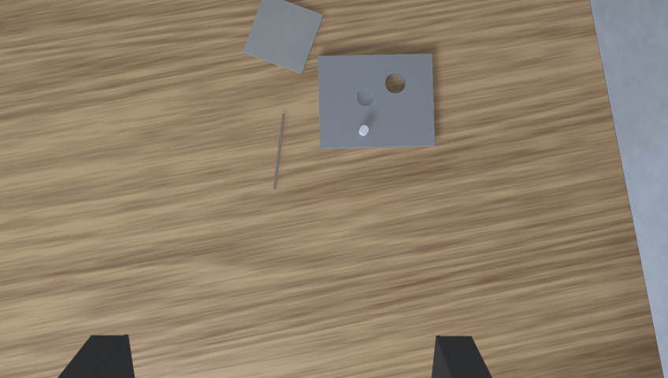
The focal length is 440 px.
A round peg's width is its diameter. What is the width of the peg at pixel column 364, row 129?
approximately 9 mm

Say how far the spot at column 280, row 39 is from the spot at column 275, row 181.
approximately 147 mm

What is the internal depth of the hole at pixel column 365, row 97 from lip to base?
approximately 4 mm

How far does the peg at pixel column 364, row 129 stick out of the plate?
approximately 13 mm

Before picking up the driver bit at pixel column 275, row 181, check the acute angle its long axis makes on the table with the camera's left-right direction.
approximately 83°

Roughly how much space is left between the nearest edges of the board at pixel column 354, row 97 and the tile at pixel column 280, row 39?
approximately 10 mm

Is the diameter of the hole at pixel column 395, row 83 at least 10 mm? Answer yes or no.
yes

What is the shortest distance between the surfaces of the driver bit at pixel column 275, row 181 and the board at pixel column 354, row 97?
approximately 35 mm

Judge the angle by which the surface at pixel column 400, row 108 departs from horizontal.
approximately 0°

